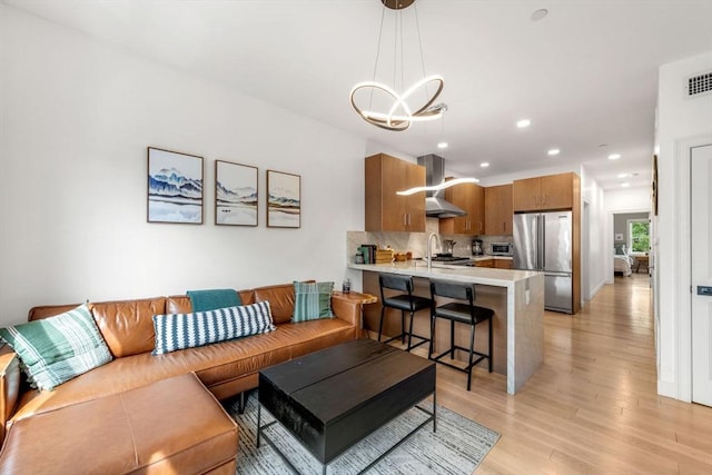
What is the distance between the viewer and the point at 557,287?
5.24m

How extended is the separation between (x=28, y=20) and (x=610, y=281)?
1218 cm

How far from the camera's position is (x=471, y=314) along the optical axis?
2609mm

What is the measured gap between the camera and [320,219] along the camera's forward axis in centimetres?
378

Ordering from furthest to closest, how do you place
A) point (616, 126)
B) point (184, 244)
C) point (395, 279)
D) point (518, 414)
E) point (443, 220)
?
point (443, 220) → point (616, 126) → point (395, 279) → point (184, 244) → point (518, 414)

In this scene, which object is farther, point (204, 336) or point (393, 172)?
point (393, 172)

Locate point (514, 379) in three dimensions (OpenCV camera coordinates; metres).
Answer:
(1.37, 1.23, 2.49)

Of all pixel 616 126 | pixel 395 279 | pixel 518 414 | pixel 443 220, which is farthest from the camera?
pixel 443 220

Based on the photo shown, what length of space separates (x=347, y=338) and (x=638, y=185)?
9918mm

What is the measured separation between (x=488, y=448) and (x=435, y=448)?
0.34 meters

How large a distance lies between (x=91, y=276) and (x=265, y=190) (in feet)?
5.47

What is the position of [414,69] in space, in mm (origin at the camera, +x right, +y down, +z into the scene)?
(527, -1516, 2598)

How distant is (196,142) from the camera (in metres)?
2.76

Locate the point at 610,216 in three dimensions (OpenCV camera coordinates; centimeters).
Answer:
(790, -66, 894)

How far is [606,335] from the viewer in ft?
13.1

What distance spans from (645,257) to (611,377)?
38.3 ft

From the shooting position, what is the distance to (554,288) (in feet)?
17.3

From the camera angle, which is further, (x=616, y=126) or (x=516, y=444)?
(x=616, y=126)

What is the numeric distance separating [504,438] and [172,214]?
3136 mm

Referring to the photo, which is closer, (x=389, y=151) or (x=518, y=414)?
(x=518, y=414)

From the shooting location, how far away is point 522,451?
1812mm

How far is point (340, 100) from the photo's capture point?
3205mm

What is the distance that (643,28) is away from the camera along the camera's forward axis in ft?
6.84
